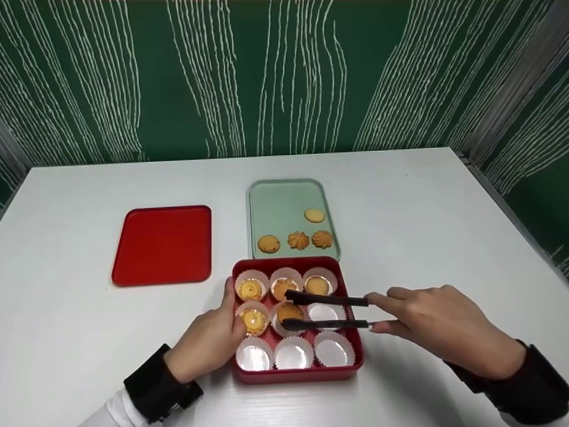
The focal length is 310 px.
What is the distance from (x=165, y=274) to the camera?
559 mm

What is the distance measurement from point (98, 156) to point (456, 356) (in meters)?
0.850

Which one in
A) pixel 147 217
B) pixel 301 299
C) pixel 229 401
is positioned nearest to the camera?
pixel 229 401

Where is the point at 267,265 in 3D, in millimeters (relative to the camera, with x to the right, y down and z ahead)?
(-31, 90, 549)

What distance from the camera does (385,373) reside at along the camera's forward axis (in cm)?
49.2

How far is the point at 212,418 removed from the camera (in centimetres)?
42.3

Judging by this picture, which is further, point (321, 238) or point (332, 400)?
point (321, 238)

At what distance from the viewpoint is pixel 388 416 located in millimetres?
453

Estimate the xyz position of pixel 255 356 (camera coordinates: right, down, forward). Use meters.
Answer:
(-0.045, 0.219, 0.475)

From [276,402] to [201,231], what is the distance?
1.104 ft

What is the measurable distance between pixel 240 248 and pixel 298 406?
28.5cm

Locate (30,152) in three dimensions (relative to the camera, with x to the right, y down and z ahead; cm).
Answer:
(-65.1, -15.8, 73.1)

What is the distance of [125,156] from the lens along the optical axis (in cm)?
78.4

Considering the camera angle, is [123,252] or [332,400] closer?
[332,400]

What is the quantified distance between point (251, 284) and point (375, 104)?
52.2 cm

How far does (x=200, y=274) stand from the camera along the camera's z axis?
57.0 centimetres

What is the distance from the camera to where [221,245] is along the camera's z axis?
616 mm

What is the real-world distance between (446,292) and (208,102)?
58.8cm

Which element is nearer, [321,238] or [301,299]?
[301,299]

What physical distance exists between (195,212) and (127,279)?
0.196 meters

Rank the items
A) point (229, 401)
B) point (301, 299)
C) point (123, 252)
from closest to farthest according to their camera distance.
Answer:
point (229, 401) < point (301, 299) < point (123, 252)

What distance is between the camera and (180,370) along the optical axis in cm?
36.4

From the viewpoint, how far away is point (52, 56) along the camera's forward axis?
1.893 feet
